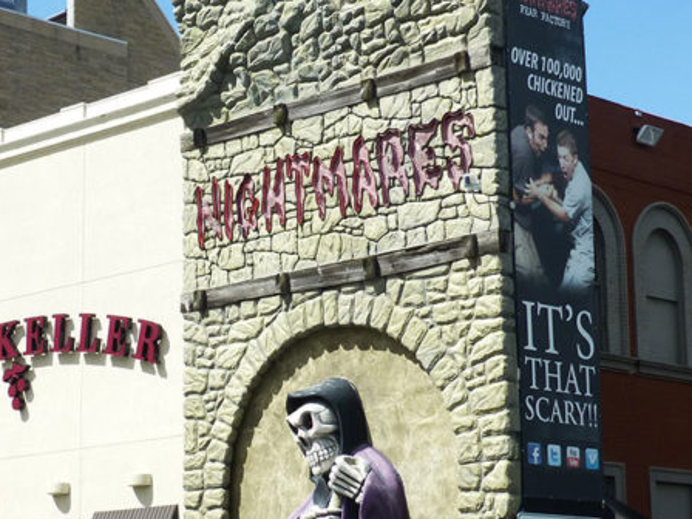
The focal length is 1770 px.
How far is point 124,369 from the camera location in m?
33.5

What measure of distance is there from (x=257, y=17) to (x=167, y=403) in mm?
7296

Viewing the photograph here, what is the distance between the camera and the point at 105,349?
3376cm

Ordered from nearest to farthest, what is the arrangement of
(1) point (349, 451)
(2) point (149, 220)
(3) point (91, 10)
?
(1) point (349, 451)
(2) point (149, 220)
(3) point (91, 10)

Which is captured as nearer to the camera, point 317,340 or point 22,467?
point 317,340

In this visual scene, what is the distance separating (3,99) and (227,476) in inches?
906

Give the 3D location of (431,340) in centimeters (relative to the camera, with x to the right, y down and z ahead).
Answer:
(133, 126, 2773)

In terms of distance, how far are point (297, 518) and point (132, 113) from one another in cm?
923

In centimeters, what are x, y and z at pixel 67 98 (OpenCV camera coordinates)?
(-825, -478, 5195)

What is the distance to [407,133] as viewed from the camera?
28.6m

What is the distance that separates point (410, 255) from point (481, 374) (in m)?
2.45

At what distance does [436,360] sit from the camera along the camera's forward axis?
27.6 meters

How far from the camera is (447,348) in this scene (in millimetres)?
27497

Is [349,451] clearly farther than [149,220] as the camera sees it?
No

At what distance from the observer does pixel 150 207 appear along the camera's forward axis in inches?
1320

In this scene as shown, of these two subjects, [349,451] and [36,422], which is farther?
[36,422]

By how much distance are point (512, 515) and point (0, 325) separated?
1401 centimetres

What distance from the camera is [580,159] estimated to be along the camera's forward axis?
28.7 meters

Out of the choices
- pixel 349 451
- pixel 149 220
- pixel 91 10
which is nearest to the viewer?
pixel 349 451

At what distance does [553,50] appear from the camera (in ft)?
93.8

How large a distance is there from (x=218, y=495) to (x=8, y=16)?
24.6 meters

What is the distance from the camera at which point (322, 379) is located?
2954cm

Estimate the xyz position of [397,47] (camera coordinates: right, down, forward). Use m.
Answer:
(0.84, -3.48, 29.04)
